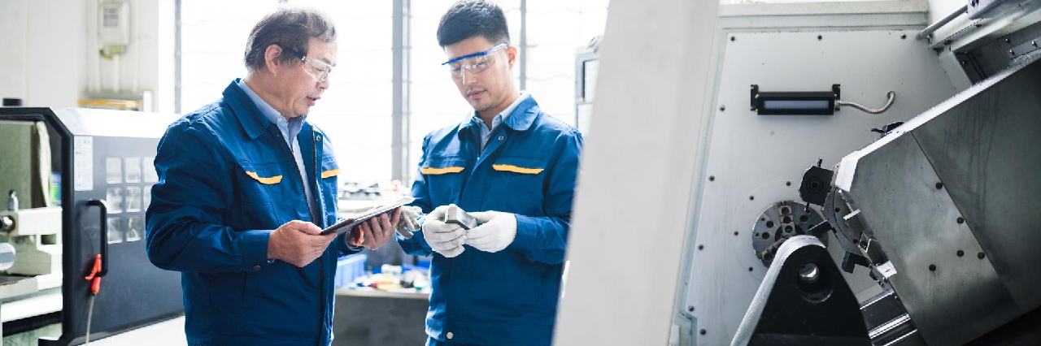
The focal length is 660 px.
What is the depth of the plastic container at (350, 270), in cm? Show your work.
Opposite edges: (346, 255), (346, 287)
True size ≈ 18.7 cm
Size in the image = 287 − 255 = 32 px
Distance from the camera = focal length × true size ÷ size in the image = 660 × 18.7 ÷ 32 = 385.7 cm
